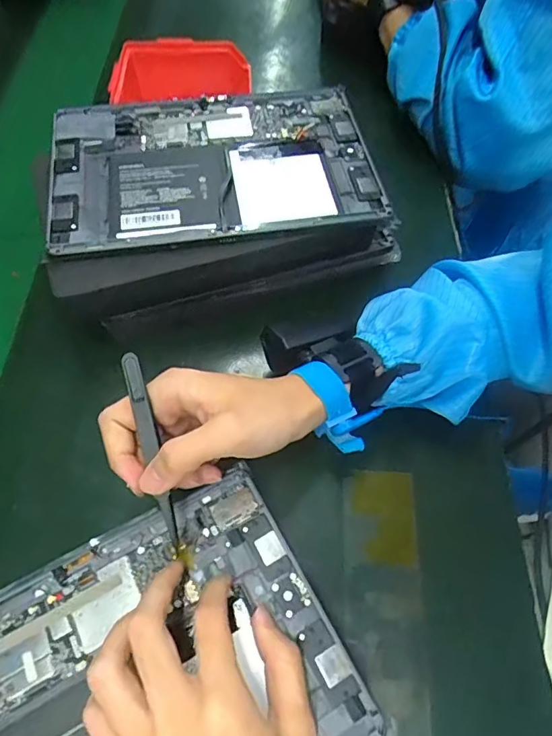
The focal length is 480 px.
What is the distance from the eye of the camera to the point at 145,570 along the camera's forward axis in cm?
29.3

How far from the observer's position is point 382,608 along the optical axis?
1.005 ft

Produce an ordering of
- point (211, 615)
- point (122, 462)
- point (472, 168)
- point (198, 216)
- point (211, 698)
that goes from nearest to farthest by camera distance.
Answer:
1. point (211, 698)
2. point (211, 615)
3. point (122, 462)
4. point (198, 216)
5. point (472, 168)

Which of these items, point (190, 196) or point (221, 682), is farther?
point (190, 196)

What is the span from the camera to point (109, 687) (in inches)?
8.44

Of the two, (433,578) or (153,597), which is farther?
(433,578)

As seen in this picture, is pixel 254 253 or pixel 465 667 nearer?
pixel 465 667

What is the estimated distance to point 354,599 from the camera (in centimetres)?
30.8

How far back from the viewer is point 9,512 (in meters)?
0.34

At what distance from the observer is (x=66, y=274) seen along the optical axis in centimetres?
34.0

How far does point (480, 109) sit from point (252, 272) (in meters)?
0.27

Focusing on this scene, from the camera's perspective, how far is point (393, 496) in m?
0.35

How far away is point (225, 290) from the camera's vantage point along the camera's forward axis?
15.33 inches

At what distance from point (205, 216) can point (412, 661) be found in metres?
0.33

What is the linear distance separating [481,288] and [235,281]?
0.19 metres

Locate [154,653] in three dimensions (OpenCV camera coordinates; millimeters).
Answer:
(-56, 131, 220)

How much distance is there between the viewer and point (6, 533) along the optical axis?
1.076 feet

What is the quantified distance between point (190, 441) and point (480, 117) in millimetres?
410

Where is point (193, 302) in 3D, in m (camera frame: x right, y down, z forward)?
(-0.067, -0.053, 0.388)

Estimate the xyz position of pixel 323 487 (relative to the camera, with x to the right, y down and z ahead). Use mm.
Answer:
(34, 86, 345)

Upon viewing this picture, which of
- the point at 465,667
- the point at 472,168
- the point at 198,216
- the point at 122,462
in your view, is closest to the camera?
the point at 122,462

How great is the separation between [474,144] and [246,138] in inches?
8.78

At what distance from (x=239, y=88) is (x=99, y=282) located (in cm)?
35.0
